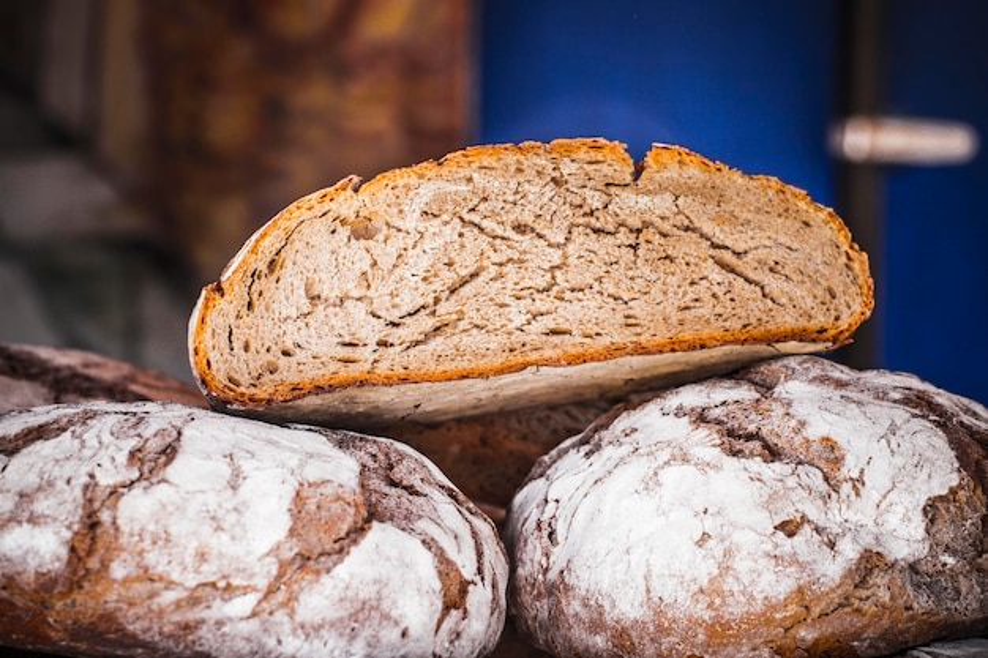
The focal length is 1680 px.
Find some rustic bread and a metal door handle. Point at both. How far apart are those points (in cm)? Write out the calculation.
Rustic bread: pixel (521, 286), depth: about 72.0 cm
Metal door handle: pixel (903, 141), depth: about 125.8 cm
Difference across the image: about 31.9 cm
Depth difference = 125.8 - 72.0 = 53.8 cm
Distance = sqrt(difference across the image^2 + depth difference^2) = sqrt(31.9^2 + 53.8^2) = 62.5 cm
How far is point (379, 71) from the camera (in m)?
1.328
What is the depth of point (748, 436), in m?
0.691
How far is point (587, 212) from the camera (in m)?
0.722
